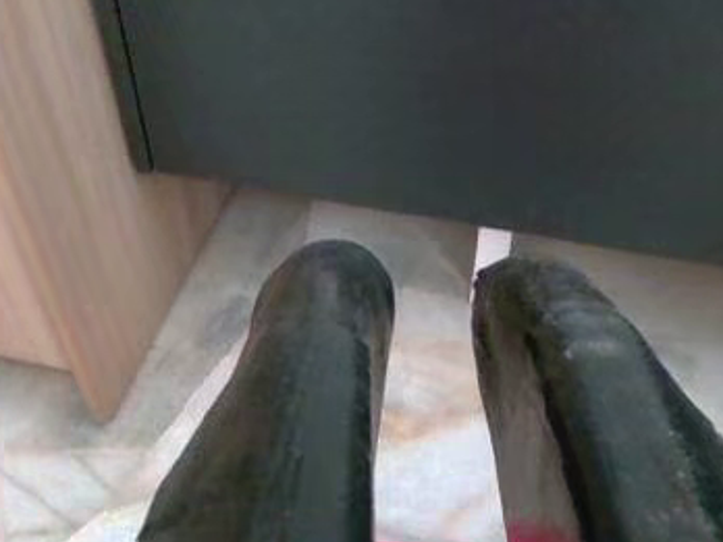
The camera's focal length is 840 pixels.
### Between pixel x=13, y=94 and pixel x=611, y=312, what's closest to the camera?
pixel x=611, y=312

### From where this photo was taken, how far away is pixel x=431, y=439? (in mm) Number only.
880

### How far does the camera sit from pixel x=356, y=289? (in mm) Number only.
83

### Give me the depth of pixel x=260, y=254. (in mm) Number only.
1075

